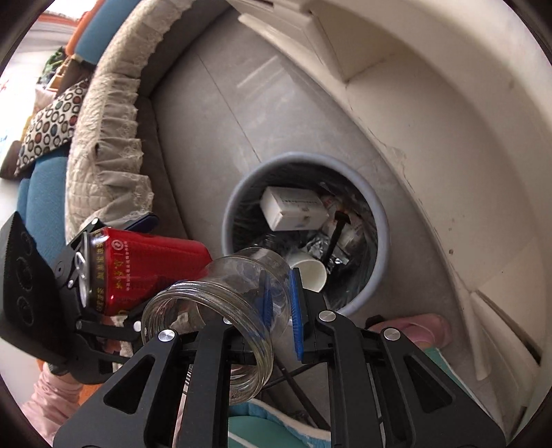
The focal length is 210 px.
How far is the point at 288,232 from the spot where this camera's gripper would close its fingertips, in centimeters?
20.9

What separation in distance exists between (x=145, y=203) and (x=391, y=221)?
60.0cm

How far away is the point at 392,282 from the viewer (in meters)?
0.414

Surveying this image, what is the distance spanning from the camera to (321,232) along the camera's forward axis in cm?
35.8

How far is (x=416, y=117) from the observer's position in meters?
0.291

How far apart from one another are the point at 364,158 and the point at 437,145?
0.179 metres

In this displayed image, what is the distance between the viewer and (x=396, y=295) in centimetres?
40.9

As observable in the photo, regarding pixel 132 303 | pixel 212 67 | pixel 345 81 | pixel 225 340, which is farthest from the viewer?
pixel 212 67

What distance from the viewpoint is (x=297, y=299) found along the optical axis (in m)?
0.093

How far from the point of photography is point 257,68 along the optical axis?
0.557m

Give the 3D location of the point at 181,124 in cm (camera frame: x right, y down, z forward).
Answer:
(-39.4, -40.9, 72.7)

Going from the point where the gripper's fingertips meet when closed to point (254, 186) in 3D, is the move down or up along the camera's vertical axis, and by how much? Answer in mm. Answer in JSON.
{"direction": "up", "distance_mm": 92}

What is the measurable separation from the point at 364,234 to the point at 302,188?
127 mm

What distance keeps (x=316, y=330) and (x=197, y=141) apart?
0.758m

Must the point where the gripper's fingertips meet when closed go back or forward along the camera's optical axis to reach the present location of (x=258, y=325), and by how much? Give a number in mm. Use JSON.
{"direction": "back", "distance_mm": 47}

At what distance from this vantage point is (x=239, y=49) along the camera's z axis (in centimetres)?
59.2

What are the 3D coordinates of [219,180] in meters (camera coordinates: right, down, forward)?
(-0.185, -0.136, 0.629)

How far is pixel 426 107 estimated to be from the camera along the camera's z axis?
0.278 metres

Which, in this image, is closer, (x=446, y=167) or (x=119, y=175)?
(x=446, y=167)

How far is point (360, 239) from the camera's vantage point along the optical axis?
12.68 inches

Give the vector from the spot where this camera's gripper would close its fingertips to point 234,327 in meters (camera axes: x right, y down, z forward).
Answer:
(-0.019, 0.005, -0.051)

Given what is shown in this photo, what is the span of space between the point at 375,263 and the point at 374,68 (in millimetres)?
386

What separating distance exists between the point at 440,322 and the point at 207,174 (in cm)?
77.6

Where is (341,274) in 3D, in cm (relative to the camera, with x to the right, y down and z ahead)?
(10.7, 8.5, 34.3)

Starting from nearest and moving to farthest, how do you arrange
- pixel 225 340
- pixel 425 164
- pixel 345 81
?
1. pixel 225 340
2. pixel 425 164
3. pixel 345 81

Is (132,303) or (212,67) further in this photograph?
(212,67)

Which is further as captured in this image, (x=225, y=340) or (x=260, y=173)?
(x=260, y=173)
